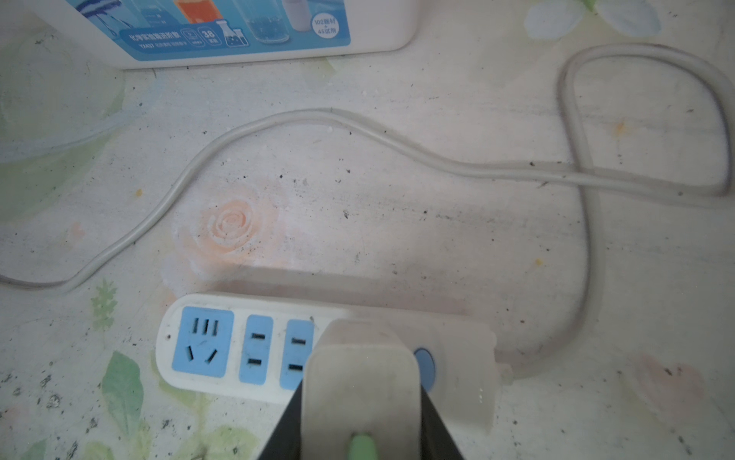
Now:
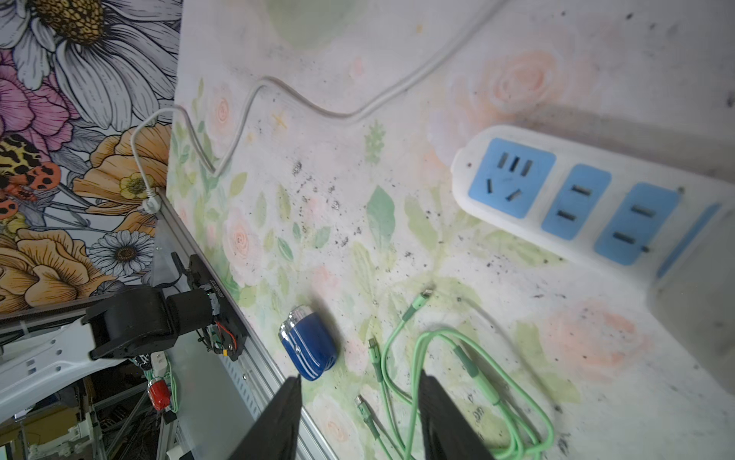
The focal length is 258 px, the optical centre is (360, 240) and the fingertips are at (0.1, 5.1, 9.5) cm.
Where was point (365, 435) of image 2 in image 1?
out of view
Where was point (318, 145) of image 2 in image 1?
[23, 328]
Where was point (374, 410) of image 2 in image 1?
out of view
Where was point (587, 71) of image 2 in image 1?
[270, 211]
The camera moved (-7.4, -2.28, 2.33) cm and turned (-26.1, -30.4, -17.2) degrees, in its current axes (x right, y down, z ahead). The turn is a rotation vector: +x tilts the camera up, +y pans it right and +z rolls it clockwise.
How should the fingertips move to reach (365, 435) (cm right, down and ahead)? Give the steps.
Match in image 1: out of view, so can't triangulate
Estimated depth ≈ 27.9 cm
Right of the camera ≈ 0.6 cm
Down from the camera ≈ 19.7 cm
From the fingertips = (right, down, depth) - fingertips = (0.6, 19.7, 27.9) - (0.1, 5.1, 9.5) = (0.5, 14.6, 18.4) cm
Would the fingertips close on that exact spot? no
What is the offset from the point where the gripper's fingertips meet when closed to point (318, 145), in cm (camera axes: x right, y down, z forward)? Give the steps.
Match in image 1: (23, 328)
Lens distortion: small
Without the rotation = (23, 328) rotated by (26.1, 30.4, 17.2) degrees = (258, 144)
Parallax in x = 258 - 318 = -60 px
Pixels from centre = 258 - 360 = -102 px
Depth = (focal length * move right - pixels from centre * move ahead) / parallax = (258 * (-7.4) - (-102) * 2.33) / (-60) = (-1909.2 - (-237.66)) / (-60) = -1671.54 / (-60) = 27.9 cm
Right of the camera ≈ -4.5 cm
Down from the camera ≈ -9.5 cm
From the fingertips = (right, down, depth) - fingertips = (-4.5, -9.5, 27.9) - (0.1, 5.1, 9.5) = (-4.6, -14.6, 18.4) cm
Would the fingertips close on that exact spot? no
